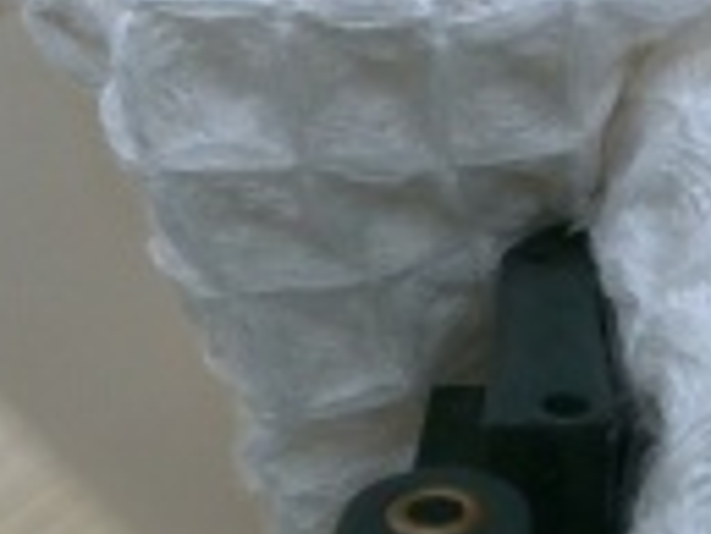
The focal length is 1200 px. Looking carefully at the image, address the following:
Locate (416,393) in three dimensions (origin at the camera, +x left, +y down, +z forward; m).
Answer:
(-0.006, 0.011, 0.108)

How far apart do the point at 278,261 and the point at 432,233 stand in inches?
0.49

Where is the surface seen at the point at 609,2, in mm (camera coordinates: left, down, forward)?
(-19, -20, 89)

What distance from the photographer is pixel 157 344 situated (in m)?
0.18

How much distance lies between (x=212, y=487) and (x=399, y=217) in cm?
12.2

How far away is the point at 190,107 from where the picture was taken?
0.304 ft

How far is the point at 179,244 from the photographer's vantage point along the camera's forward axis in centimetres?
9.8

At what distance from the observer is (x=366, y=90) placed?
3.59 inches

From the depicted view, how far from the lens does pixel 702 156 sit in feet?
0.29

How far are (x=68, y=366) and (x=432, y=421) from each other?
98mm

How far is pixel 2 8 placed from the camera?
11.1 centimetres

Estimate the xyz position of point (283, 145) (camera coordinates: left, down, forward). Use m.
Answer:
(0.005, -0.009, 0.093)

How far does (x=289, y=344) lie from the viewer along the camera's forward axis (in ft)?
0.34

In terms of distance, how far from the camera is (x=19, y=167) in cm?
13.5

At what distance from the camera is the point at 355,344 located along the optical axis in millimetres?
103

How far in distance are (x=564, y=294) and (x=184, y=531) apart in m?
0.14
